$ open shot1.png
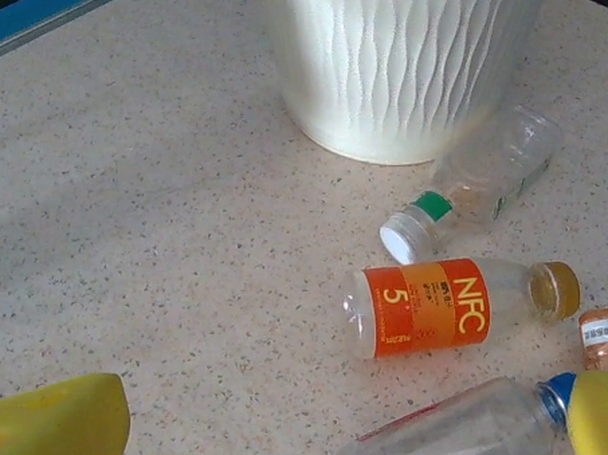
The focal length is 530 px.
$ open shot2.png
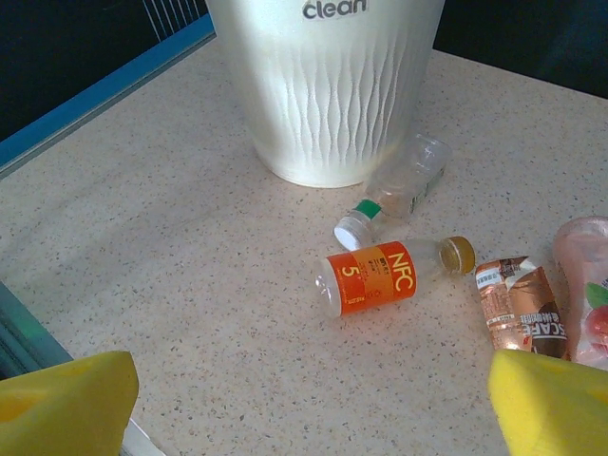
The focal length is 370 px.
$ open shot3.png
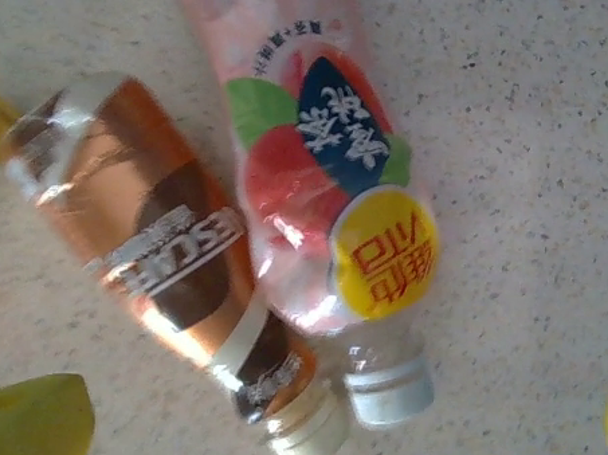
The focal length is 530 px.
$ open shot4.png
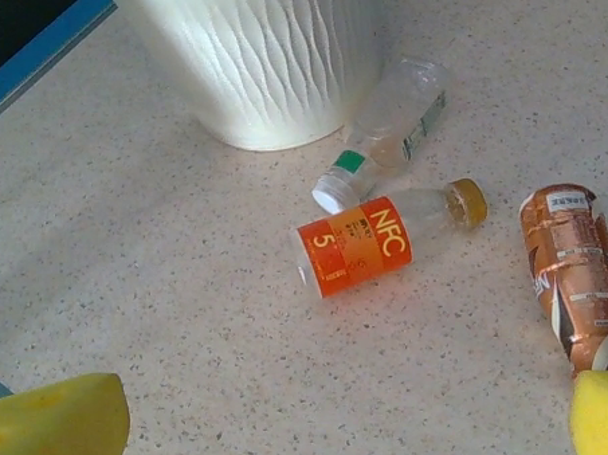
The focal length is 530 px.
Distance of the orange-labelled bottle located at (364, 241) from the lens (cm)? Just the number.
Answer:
39.0
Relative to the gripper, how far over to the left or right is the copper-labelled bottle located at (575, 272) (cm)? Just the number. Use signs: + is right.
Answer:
+15.5
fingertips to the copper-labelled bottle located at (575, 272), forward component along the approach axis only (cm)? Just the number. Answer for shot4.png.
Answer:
22.6
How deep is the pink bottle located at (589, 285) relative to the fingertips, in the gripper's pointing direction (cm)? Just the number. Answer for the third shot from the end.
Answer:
20.0
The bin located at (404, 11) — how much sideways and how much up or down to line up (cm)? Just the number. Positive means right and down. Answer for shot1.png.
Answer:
[+3.9, -3.5]
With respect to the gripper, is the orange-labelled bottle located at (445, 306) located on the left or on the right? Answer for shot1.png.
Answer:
right
